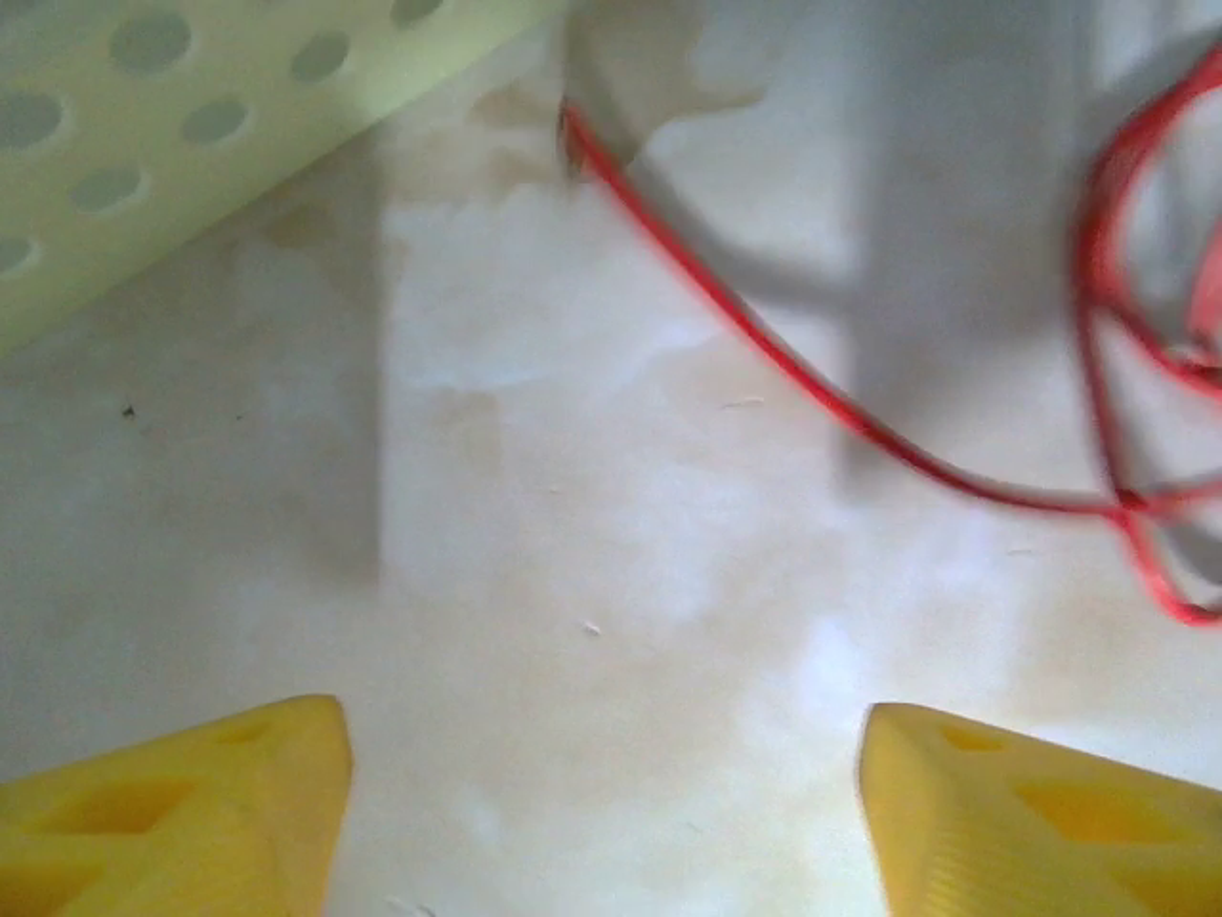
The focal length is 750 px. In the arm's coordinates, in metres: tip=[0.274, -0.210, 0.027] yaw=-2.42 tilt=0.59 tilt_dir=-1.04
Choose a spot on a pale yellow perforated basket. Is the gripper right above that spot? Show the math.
Pale yellow perforated basket: at (155, 113)
Where the gripper would land: (591, 713)
Offset right in the picture ≈ -0.050 m
Offset up in the picture ≈ 0.069 m
Picture right, in the arm's axes = (cos(yaw), sin(yaw)) = (cos(-2.42), sin(-2.42)) = (-0.751, -0.661)
Picture up, in the arm's axes = (-sin(yaw), cos(yaw)) = (0.661, -0.751)
Move = offset right × picture right + offset up × picture up = -0.050 × (-0.751, -0.661) + 0.069 × (0.661, -0.751) = (0.083, -0.019) m
Goal = tip + move = (0.274, -0.210) + (0.083, -0.019) = (0.357, -0.229) m
Length of the move = √(0.083² + (-0.019)²) = 0.085 m
Lined up (within 0.02 m)? 0.085 ≥ 0.02, so no
